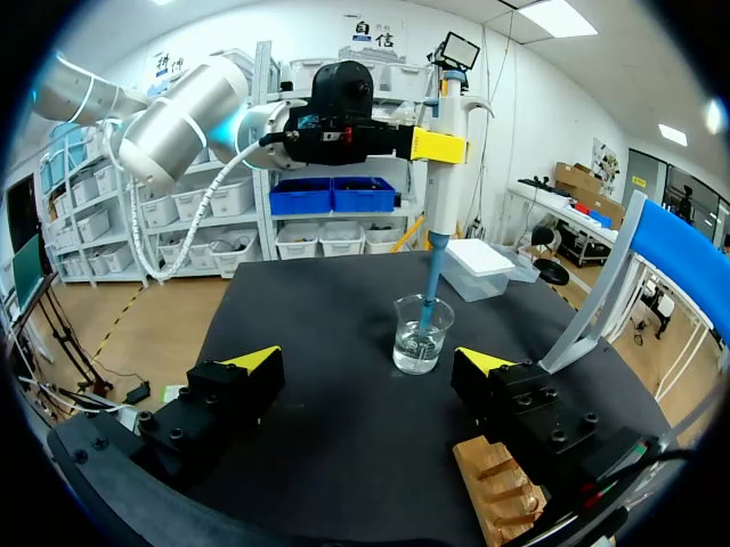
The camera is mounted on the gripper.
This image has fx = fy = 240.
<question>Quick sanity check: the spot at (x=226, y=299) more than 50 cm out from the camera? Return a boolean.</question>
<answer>false</answer>
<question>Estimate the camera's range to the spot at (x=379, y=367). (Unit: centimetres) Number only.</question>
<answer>28.4</answer>
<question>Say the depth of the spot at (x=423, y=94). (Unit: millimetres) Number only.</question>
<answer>1310</answer>
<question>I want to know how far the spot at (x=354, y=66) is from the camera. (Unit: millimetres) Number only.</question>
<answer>175</answer>
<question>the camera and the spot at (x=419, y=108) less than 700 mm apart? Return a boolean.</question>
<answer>false</answer>
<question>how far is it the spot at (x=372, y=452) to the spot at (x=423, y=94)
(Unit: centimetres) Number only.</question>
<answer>180.4</answer>
